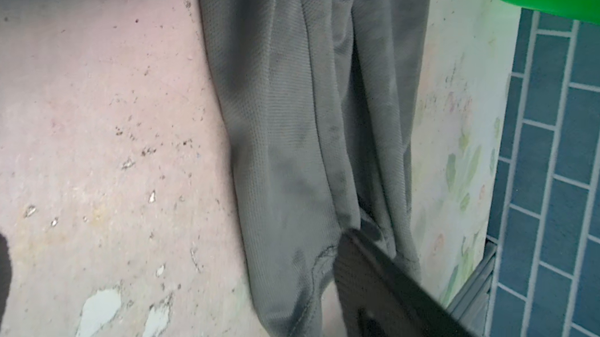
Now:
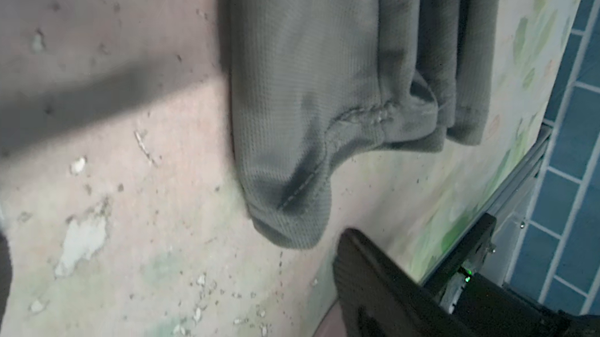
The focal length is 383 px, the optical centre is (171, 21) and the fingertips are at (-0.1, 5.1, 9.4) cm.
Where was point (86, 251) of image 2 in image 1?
[156, 330]
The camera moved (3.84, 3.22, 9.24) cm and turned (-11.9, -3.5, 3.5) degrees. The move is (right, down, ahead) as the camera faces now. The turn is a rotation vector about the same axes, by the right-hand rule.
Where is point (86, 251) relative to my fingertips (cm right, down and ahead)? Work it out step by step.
In image 1: (156, 330)
Lens distortion: small
With the camera's turn undone = (156, 330) rotated by (11.9, 3.5, -3.5) degrees = (194, 216)
Shift in x = 194 - 86 = 108 px
Pixels from centre = 194 - 171 = 23 px
Depth = (focal length * move right - pixels from centre * move ahead) / shift = (383 * 3.84 - 23 * 9.24) / 108 = (1470.72 - 212.52) / 108 = 1258.2 / 108 = 11.7 cm
Right of the camera ~ -2.6 cm
Down from the camera ~ 6.5 cm
From the fingertips = (right, down, depth) - fingertips = (-2.6, 6.5, 11.7) - (-0.1, 5.1, 9.4) = (-2.5, 1.4, 2.3) cm
Between the fingers? no
